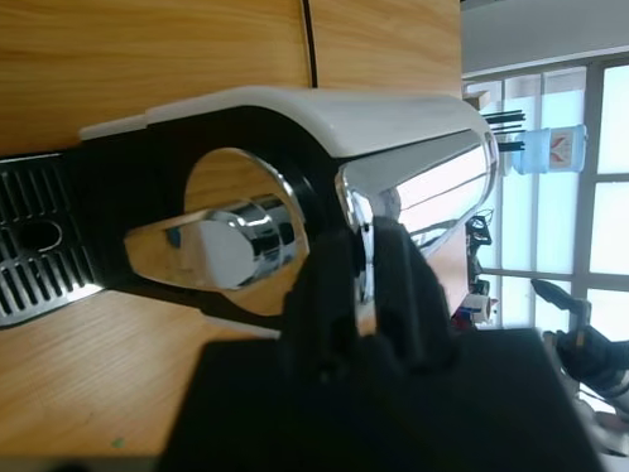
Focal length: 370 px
Between the drip grate at (3, 256) and the silver spout at (230, 246), which is at greater depth?

the drip grate

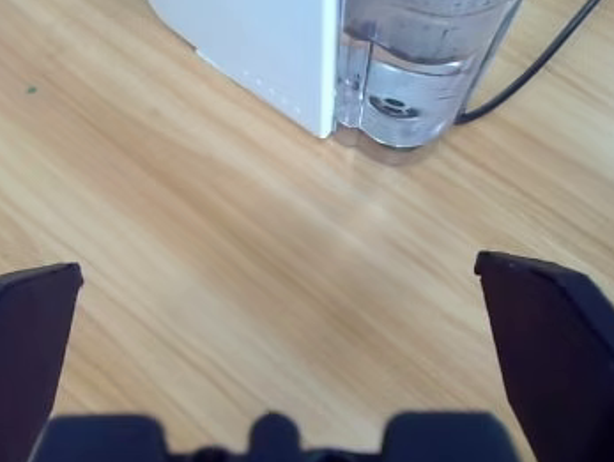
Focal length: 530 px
Between the spot at pixel (464, 383) and the spot at pixel (82, 183), which is at greater depth?

the spot at pixel (82, 183)

